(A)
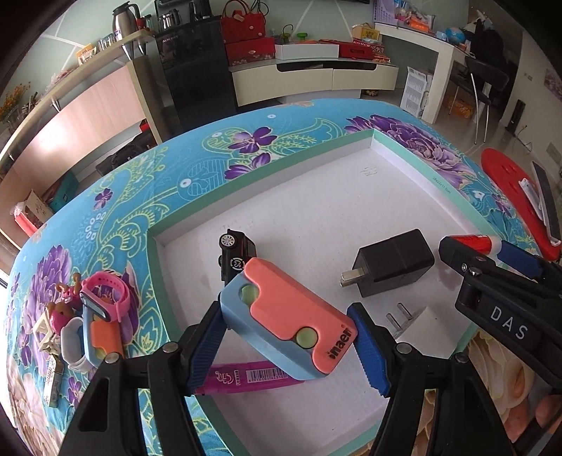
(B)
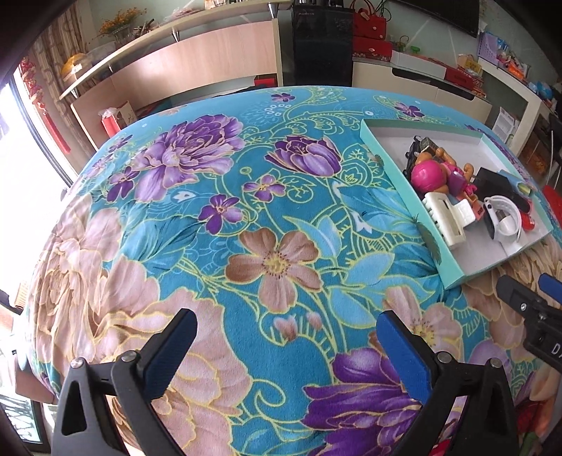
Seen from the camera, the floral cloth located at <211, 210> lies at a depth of 8.1 inches.
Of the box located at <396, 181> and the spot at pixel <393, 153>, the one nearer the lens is the box located at <396, 181>.
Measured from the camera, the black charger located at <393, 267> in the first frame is 5.0 inches away.
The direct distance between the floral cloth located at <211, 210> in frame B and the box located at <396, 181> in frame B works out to 7.7 inches.
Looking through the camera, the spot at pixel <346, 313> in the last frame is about 5.8 inches away.
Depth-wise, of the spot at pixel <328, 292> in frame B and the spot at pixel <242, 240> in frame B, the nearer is the spot at pixel <328, 292> in frame B.
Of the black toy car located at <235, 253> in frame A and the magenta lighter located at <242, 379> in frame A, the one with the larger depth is the black toy car.
